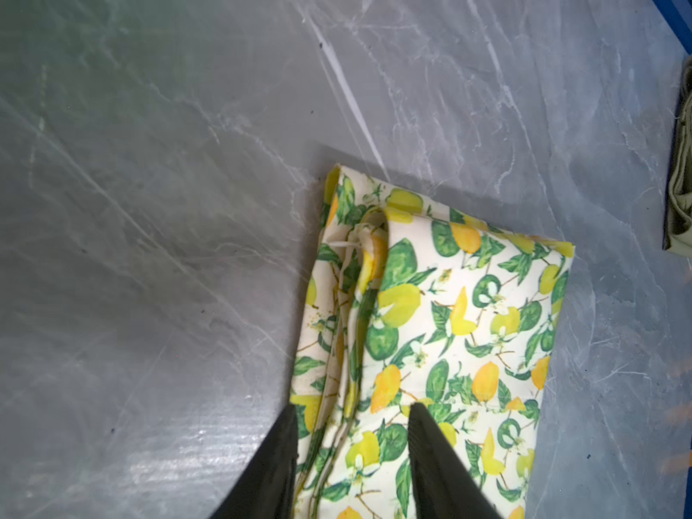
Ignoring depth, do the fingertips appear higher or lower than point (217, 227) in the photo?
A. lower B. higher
A.
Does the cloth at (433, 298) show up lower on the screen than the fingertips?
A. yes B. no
B.
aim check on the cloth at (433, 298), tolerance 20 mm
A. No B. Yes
A.
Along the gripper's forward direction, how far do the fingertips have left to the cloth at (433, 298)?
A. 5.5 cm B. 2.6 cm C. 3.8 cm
A.
